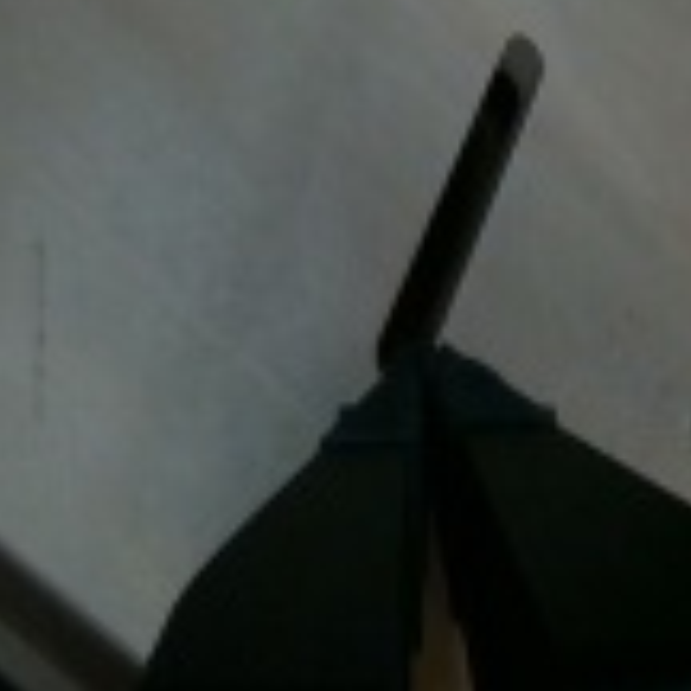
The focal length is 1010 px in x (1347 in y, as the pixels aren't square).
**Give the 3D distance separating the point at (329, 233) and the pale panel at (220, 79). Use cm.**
Around 2.4 cm, point to point.

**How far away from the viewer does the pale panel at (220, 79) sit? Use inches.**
Approximately 6.0 in.

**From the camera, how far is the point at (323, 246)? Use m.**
It's about 0.150 m away.

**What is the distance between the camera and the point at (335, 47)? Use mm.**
Close to 158 mm.

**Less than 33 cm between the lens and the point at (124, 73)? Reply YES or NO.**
YES

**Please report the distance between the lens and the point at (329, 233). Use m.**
I'd say 0.150 m.

